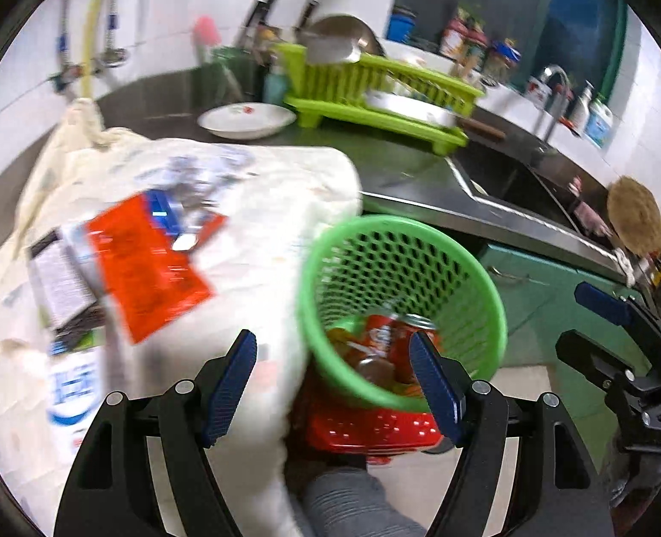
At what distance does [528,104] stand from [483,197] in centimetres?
61.3

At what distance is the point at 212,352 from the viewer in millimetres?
177

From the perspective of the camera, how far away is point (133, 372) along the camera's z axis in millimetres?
150

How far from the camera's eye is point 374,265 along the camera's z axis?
1.401ft

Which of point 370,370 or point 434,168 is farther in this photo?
point 434,168

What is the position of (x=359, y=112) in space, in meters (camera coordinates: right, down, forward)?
(0.055, -0.300, 0.443)

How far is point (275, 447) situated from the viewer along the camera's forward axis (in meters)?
0.155

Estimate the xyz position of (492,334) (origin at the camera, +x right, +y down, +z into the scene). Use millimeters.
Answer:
(207, 85, 285)

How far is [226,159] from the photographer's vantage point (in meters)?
0.345

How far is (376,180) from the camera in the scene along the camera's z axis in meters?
0.387

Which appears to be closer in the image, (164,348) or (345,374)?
(164,348)

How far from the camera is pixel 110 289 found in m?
0.150

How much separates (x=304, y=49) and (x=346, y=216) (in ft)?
1.052

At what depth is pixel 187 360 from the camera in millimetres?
168

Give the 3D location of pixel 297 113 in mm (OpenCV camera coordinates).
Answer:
(-74, -343, 509)

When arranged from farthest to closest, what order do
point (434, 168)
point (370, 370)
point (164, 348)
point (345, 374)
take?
point (434, 168) → point (370, 370) → point (345, 374) → point (164, 348)

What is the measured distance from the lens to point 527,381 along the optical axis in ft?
3.029

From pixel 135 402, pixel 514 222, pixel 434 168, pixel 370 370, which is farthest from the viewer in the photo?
pixel 434 168

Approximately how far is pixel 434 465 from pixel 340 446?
0.609 meters

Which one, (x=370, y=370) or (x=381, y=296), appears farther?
(x=381, y=296)

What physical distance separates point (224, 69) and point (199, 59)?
8.4 centimetres

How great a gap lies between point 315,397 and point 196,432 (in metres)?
0.420

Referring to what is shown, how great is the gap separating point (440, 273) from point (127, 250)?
407 millimetres
